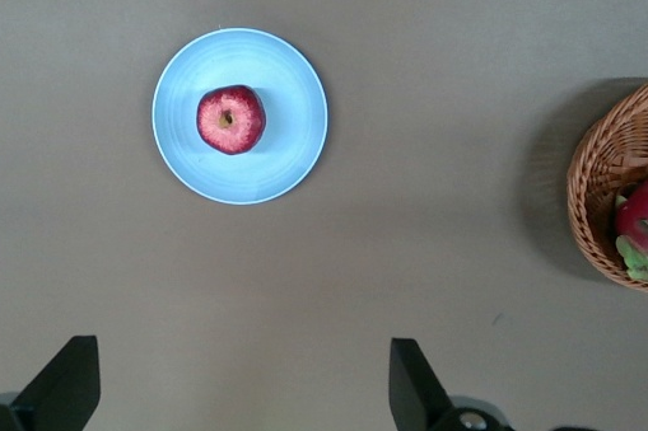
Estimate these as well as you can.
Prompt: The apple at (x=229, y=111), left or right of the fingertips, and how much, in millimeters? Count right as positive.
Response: -36

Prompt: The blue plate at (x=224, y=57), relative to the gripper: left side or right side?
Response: left

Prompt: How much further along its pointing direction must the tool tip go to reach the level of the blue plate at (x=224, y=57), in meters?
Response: 0.412

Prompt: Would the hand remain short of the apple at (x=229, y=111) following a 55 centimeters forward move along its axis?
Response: No

